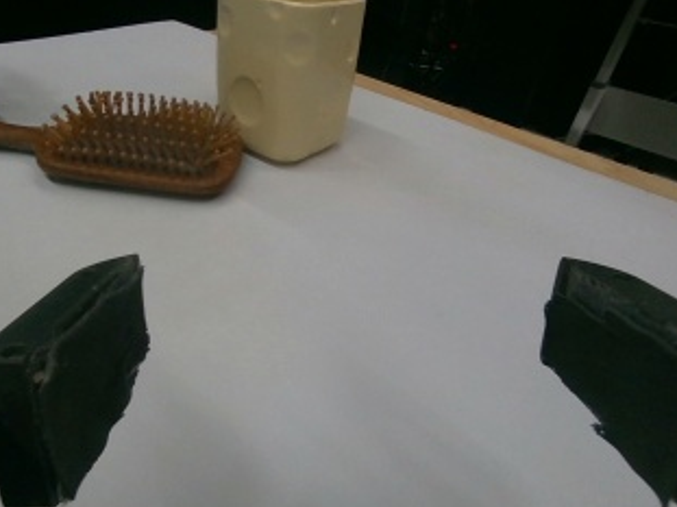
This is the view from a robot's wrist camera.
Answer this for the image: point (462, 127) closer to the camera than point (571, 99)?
yes

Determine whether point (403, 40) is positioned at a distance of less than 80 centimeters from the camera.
no

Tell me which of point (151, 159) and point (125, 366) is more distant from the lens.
point (151, 159)

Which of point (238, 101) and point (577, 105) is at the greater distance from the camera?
point (577, 105)

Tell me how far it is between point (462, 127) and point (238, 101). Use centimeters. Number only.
23

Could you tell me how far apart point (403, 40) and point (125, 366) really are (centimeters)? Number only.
172

